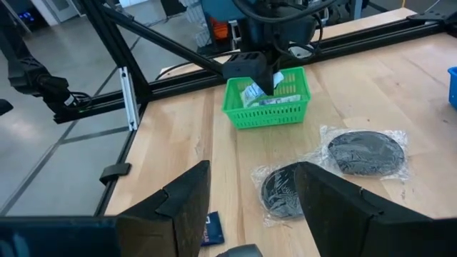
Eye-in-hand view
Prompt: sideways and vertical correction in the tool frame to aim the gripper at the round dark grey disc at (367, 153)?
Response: Right by 18.3 centimeters, down by 8.9 centimeters

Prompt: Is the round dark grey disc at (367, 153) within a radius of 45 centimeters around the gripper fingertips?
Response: Yes

